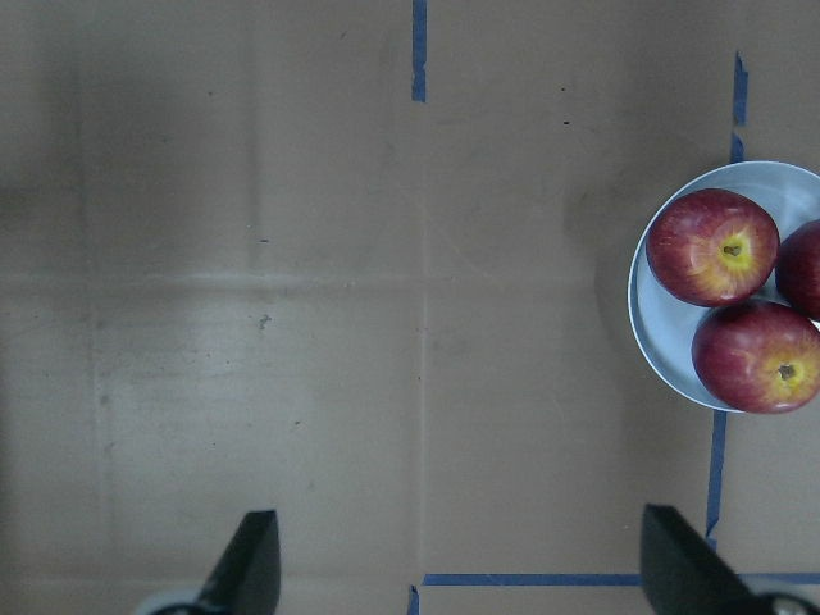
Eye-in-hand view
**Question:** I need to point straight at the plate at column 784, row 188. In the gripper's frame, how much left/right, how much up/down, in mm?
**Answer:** right 257 mm, up 117 mm

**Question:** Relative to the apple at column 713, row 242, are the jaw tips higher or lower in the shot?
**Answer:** lower

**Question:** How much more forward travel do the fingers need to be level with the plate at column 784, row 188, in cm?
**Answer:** 28.9 cm

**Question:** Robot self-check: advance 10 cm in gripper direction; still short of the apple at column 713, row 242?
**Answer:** yes

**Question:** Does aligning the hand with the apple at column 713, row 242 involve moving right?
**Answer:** yes

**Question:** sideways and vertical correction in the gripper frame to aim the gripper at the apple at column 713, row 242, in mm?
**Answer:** right 176 mm, up 77 mm

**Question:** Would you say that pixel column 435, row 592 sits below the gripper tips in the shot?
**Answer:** yes

